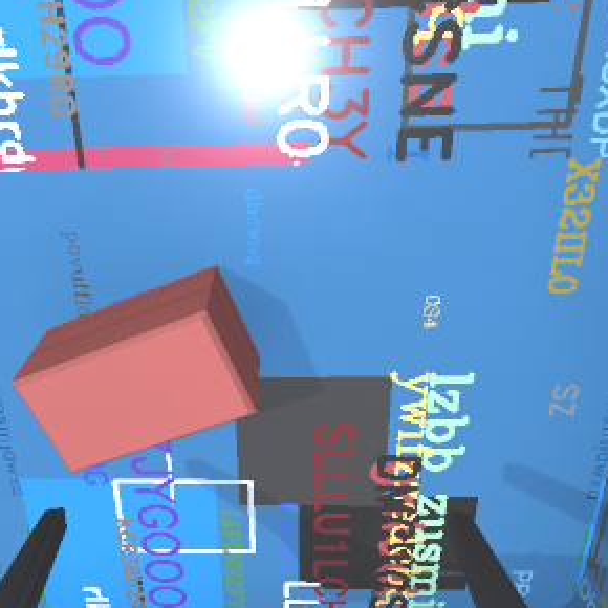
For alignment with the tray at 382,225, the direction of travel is right.
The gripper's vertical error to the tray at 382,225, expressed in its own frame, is 2 inches up.
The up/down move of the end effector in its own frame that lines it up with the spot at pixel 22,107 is 3 inches up.
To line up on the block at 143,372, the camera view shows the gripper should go up.
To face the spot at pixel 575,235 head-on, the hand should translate 3 inches to the right and 2 inches up.
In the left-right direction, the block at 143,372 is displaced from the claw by 1 inch to the left.
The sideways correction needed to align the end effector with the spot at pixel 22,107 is 2 inches to the left.
